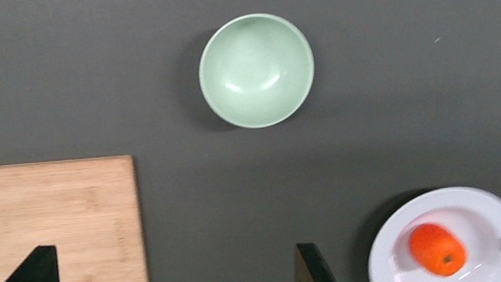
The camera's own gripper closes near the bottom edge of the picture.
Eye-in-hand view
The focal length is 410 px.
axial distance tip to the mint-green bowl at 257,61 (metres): 0.367
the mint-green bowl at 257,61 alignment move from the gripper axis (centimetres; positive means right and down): 7.9, -10.3
